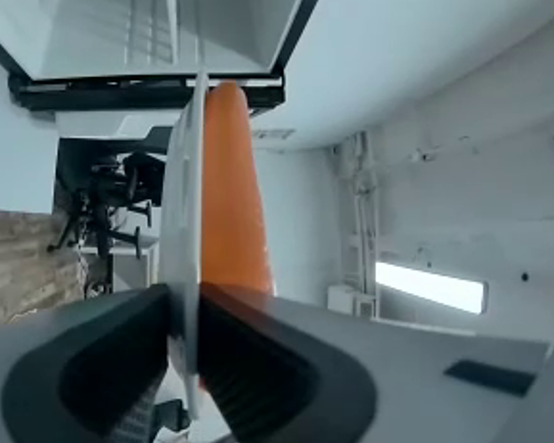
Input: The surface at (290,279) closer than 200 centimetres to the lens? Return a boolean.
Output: False
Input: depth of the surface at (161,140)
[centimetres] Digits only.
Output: 163
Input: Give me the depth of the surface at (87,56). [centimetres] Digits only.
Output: 35
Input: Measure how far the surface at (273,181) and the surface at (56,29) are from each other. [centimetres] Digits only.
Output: 307
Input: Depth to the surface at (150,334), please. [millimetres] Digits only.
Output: 100
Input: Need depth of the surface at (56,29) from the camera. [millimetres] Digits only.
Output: 322
